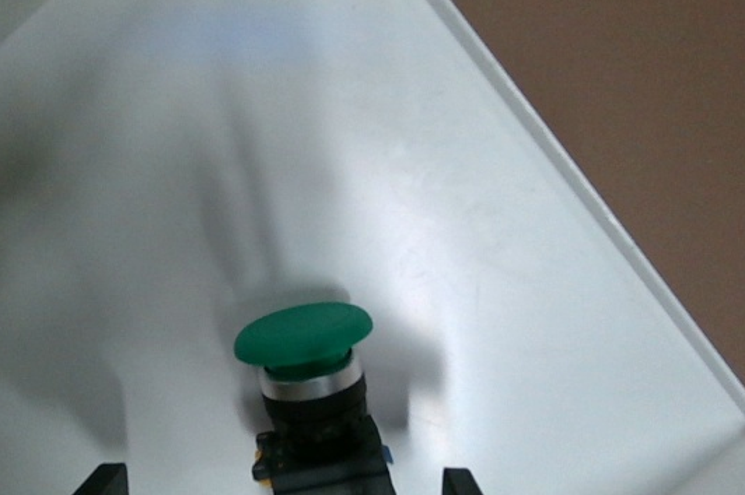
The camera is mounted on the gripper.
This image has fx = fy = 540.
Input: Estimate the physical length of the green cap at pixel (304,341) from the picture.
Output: 3.7 cm
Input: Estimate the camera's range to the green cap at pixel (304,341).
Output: 14.3 cm
